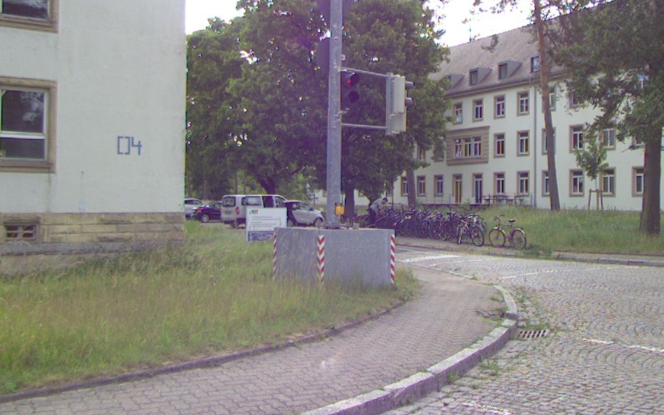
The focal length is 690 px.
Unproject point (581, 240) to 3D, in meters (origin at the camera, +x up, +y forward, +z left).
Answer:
(-0.97, 21.38, -7.72)

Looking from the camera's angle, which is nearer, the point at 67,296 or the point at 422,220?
the point at 67,296

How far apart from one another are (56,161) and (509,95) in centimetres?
5161

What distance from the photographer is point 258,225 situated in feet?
67.0

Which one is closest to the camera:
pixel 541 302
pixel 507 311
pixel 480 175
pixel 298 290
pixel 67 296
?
pixel 67 296

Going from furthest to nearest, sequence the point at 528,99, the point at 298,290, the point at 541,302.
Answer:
the point at 528,99
the point at 541,302
the point at 298,290

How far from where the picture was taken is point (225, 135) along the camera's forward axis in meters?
52.2

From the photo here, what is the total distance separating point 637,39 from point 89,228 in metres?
16.6

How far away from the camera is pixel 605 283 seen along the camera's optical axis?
12.8 meters

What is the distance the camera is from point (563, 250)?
1953 centimetres

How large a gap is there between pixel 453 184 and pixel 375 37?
138 ft

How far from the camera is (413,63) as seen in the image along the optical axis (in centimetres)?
3371

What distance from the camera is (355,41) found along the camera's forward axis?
29.5 metres

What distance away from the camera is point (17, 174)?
1699 cm

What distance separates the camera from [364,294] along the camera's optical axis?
9.48 m

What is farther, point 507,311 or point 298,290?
point 507,311

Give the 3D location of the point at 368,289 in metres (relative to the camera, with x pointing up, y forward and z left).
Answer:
(-1.13, 9.95, -0.53)

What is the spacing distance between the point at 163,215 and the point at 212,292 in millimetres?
10650

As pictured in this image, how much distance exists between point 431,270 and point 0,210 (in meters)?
10.5

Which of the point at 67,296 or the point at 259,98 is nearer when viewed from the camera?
the point at 67,296

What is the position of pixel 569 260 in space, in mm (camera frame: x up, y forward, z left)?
(-1234, 16841, -5792)

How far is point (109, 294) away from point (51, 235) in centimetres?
1034

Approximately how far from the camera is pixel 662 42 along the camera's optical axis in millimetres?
20570
